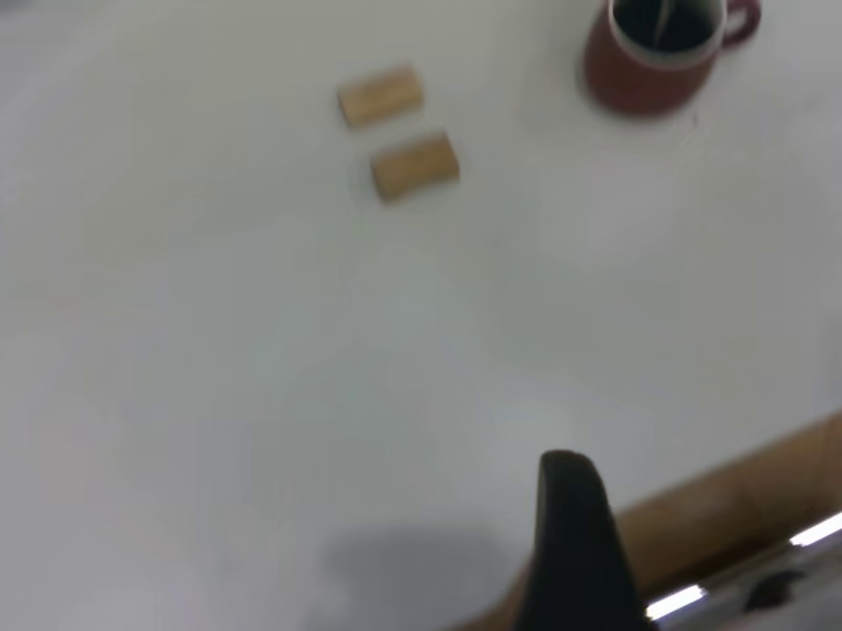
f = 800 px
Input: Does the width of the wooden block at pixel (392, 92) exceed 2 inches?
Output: No.
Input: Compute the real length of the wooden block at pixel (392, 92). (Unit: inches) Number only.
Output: 2.4
